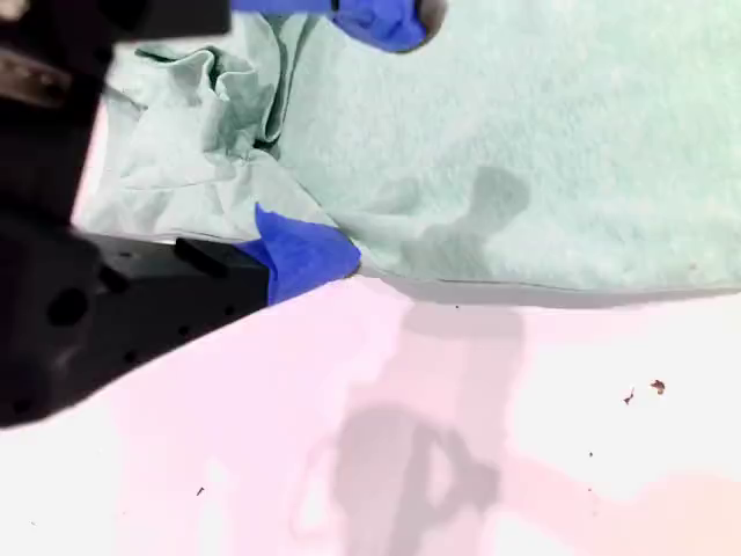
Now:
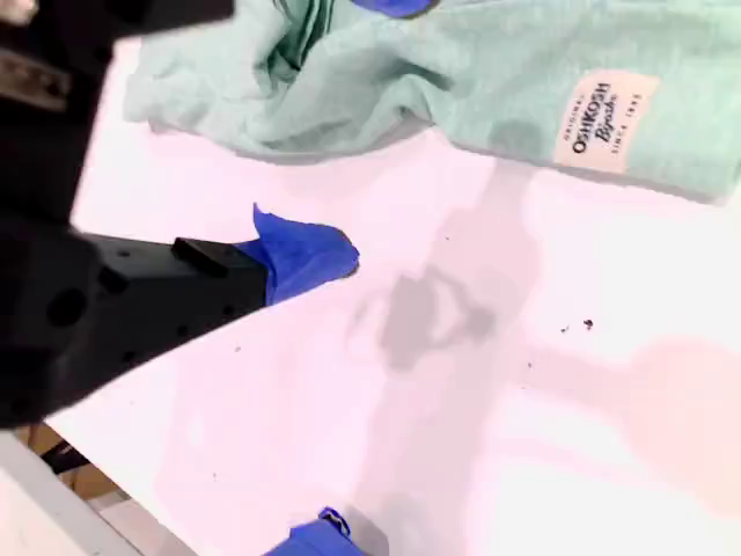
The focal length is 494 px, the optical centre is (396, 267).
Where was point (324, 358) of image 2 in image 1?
[319, 501]
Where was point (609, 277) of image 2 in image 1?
[680, 349]
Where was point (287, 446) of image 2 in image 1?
out of view
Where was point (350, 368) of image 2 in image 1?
[353, 513]
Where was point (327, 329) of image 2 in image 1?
[324, 459]
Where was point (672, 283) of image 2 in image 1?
out of view
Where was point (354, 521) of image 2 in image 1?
out of view
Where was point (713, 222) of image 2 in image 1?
out of view
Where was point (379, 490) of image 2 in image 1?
out of view
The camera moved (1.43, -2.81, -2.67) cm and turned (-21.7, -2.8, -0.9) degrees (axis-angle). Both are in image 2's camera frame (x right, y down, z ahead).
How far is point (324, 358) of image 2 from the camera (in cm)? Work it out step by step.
In image 1: (319, 501)
Lens distortion: too large to triangulate
Estimated depth ≈ 23.1 cm
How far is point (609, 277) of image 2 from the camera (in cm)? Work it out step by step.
In image 1: (680, 349)
Lens distortion: too large to triangulate
Estimated depth ≈ 15.3 cm
